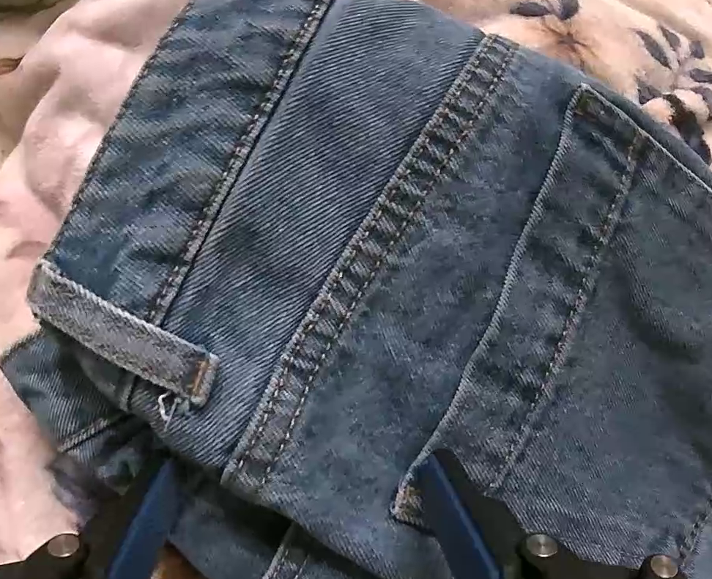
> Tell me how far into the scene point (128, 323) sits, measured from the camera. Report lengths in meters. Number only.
0.098
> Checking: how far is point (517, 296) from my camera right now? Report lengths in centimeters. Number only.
11.6
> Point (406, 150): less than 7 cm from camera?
Nope
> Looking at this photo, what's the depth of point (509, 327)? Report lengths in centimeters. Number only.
11.5
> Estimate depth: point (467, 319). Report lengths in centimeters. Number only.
11.5
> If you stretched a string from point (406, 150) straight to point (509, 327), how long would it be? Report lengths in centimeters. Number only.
5.3
